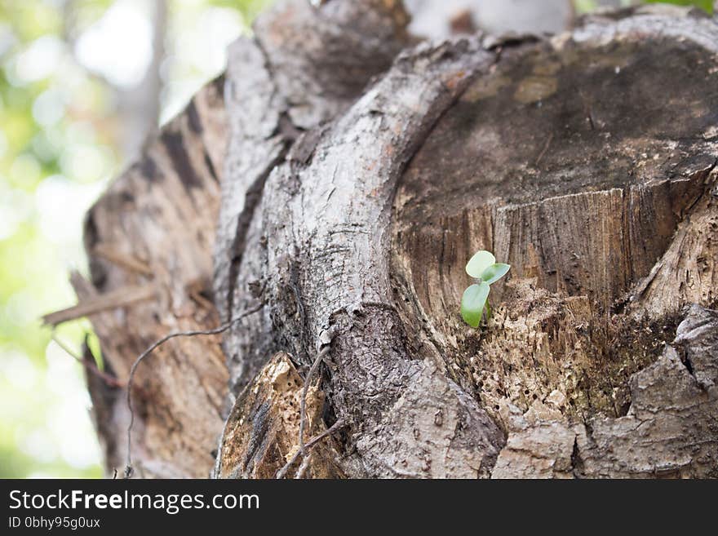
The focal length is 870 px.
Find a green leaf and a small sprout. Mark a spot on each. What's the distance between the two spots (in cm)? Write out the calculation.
Green leaf: pixel (474, 303), depth ≈ 34.8 cm
Small sprout: pixel (480, 287), depth ≈ 35.0 cm
Difference across the image ≈ 0.7 cm
Depth difference = 35.0 − 34.8 = 0.2 cm
Total distance = √(difference across the image² + depth difference²) = √(0.7² + 0.2²) = 0.7 cm
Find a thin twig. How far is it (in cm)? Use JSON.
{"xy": [148, 352], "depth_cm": 39.2}
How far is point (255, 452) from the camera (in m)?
0.342
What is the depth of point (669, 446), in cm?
31.3
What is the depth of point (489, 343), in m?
0.354
